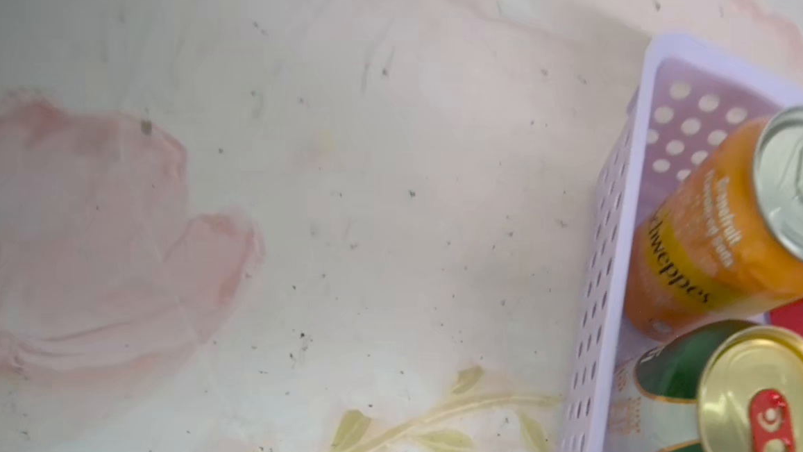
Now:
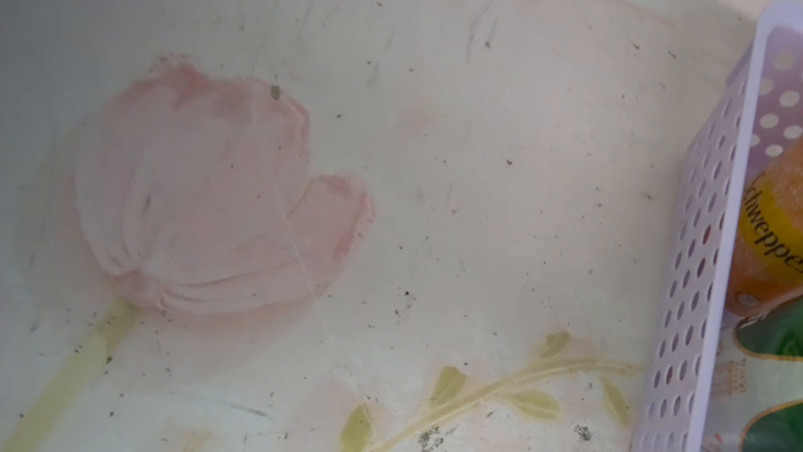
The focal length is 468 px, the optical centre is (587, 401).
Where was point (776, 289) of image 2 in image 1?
[685, 318]
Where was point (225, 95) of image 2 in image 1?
[87, 132]
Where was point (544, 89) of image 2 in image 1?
[447, 117]
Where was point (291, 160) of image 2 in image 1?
[166, 199]
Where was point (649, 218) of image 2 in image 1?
[563, 245]
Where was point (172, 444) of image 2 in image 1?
out of view
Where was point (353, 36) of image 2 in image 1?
[235, 66]
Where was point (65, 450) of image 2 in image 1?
out of view
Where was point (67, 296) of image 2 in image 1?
out of view
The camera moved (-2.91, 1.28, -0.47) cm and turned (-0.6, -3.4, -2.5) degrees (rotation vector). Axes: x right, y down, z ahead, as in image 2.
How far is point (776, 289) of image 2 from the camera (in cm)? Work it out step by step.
Same point in image 1: (685, 318)
Lens distortion: small
Corrected for the turn = (685, 318) rotated by (0.6, 3.4, 2.5) degrees = (718, 317)
Shift in x = 718 - 776 = -58 px
Pixels from centre = 718 - 587 = 131 px
Depth = (focal length * move right - pixels from centre * move ahead) / shift = (468 * (-2.91) - 131 * (-0.47)) / (-58) = (-1361.88 - (-61.57)) / (-58) = -1300.31 / (-58) = 22.4 cm
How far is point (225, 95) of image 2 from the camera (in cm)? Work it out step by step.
Same point in image 1: (87, 132)
Lens distortion: small, but non-square pixels can throw off triangulation
Estimated depth ≈ 21.1 cm
